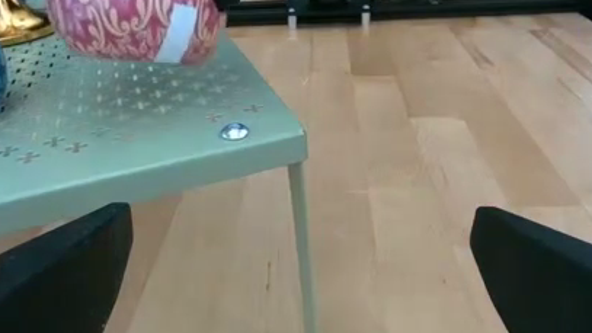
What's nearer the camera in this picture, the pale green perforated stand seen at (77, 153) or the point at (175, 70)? The pale green perforated stand seen at (77, 153).
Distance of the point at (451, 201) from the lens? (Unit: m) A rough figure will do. Roughly 0.35m.
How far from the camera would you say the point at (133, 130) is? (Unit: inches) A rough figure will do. Roughly 7in.
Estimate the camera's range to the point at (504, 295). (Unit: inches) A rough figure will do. Roughly 4in.
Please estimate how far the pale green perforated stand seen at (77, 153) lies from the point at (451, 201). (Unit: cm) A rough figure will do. Roughly 27cm.
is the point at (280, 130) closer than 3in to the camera No.
